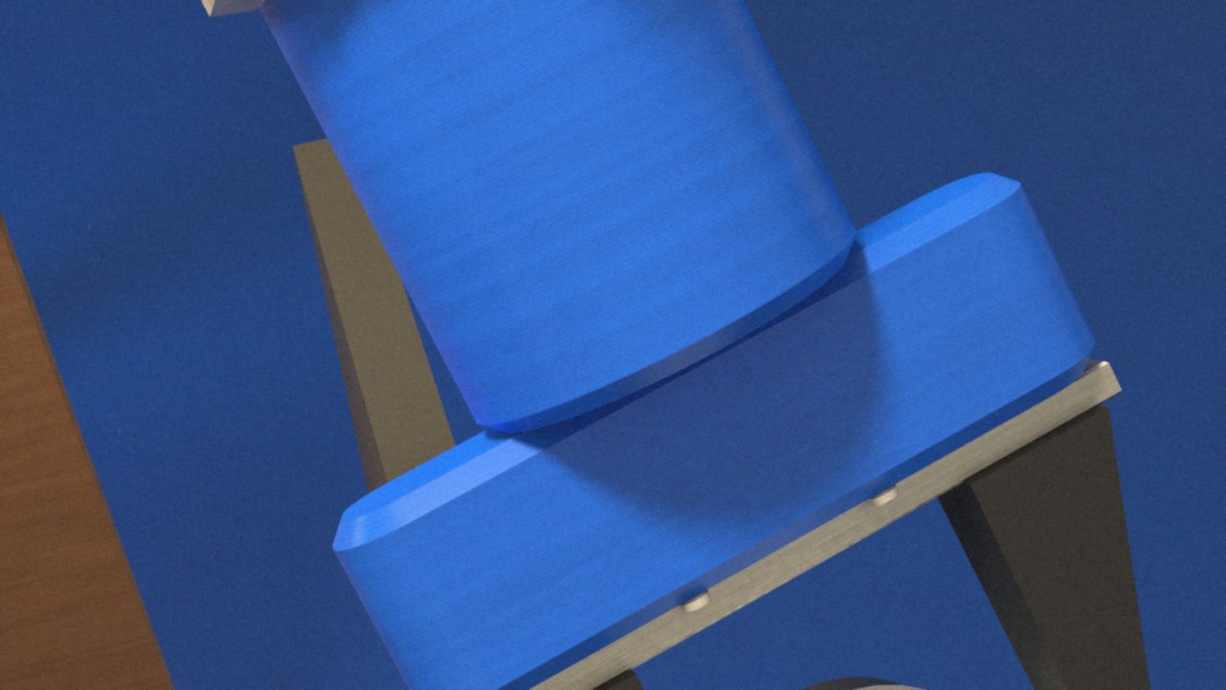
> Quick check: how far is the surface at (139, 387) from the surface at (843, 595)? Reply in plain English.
That's roughly 79.9 cm.
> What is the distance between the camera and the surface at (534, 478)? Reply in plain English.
The camera is 28.0 cm from the surface at (534, 478).
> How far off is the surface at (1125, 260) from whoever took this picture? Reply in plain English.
It's 209.9 cm away.
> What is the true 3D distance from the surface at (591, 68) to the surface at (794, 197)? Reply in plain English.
The distance is about 3.7 cm.
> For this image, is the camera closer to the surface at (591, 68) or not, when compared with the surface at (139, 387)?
Yes
